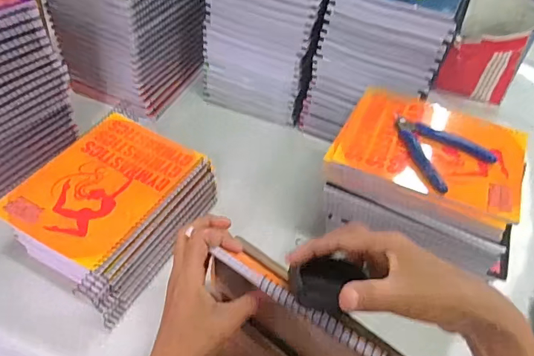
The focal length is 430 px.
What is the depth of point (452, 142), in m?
0.487
